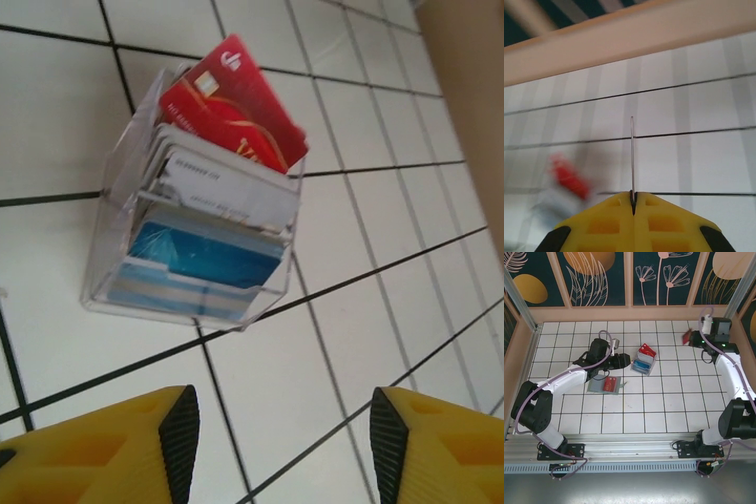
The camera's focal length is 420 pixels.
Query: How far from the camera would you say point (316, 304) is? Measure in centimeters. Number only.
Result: 33.0
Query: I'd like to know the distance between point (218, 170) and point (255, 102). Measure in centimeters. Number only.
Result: 4.8
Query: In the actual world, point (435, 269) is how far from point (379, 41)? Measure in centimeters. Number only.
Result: 29.4
